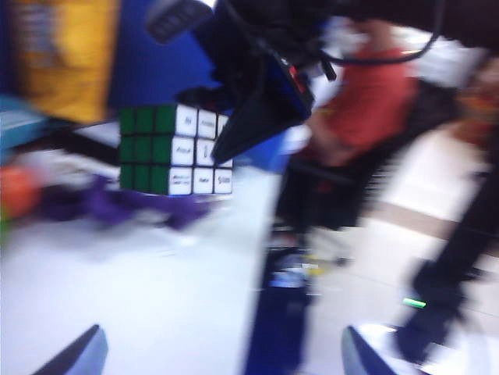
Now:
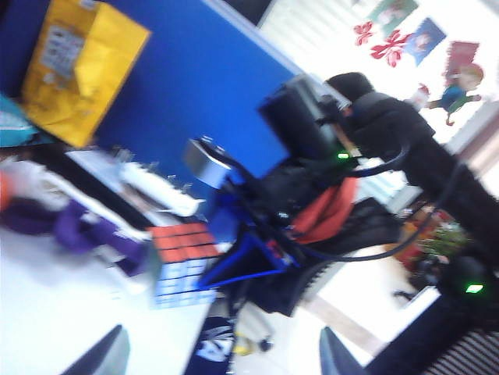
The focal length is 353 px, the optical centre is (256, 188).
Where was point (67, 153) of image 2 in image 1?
[76, 131]
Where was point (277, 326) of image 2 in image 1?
[351, 241]
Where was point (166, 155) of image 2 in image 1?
hidden
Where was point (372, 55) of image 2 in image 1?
out of view
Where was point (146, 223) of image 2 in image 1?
hidden
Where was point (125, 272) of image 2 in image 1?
[175, 228]
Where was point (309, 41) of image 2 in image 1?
out of view
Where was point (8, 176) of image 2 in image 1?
[26, 170]
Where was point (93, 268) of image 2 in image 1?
[139, 233]
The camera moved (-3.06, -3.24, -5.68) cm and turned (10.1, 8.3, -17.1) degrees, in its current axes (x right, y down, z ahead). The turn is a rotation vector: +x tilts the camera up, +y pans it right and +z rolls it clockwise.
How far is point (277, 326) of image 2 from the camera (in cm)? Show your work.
Match in image 1: (351, 241)
Lens distortion: small
Without the rotation = (351, 241) rotated by (-10.1, -8.3, 17.1) degrees = (272, 323)
Disparity in x = 272 - 277 = -5 px, too small to triangulate
Depth ≈ 215.3 cm
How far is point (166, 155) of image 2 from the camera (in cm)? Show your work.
Match in image 1: hidden, so can't triangulate
Depth ≈ 87.4 cm
